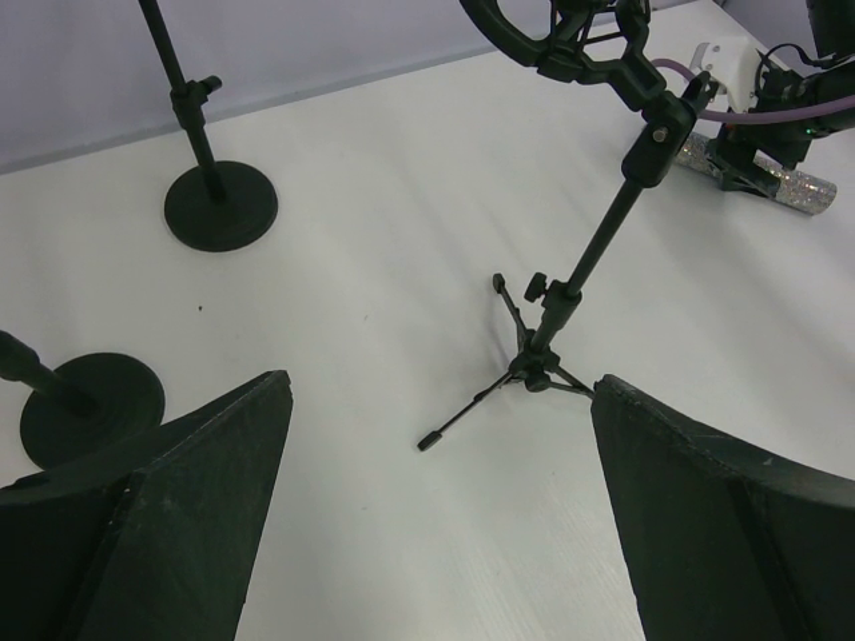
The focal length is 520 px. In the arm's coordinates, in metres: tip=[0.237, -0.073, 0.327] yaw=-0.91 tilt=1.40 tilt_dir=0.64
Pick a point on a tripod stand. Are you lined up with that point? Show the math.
Tripod stand: at (672, 116)
Where the gripper would land if lowered straight down: (412, 541)
Error right in the image ≈ 0.100 m
Error up in the image ≈ 0.125 m
Image right, in the arm's axes = (cos(yaw), sin(yaw)) = (cos(-0.91), sin(-0.91)) = (0.614, -0.790)
Image up, in the arm's axes = (-sin(yaw), cos(yaw)) = (0.790, 0.614)
Move = error right * image right + error up * image up = 0.100 * (0.614, -0.790) + 0.125 * (0.790, 0.614) = (0.160, -0.002) m
New position = tip + move = (0.237, -0.073) + (0.160, -0.002) = (0.397, -0.075) m
Length of the move = sqrt(0.160^2 + (-0.002)^2) = 0.160 m
Lined up (within 0.02 m)? 0.160 >= 0.02, so no
